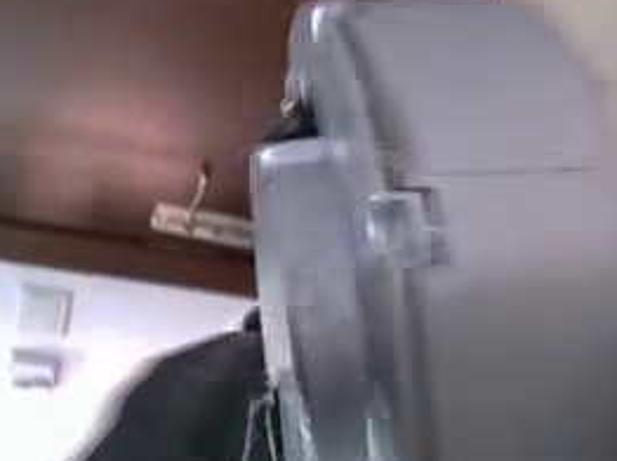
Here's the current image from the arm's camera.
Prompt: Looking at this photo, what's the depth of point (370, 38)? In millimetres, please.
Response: 112 mm

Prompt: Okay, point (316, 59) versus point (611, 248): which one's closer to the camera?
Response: point (611, 248)

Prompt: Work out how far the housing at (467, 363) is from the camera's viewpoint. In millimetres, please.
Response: 90 mm

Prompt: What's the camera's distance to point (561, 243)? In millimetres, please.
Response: 93 mm

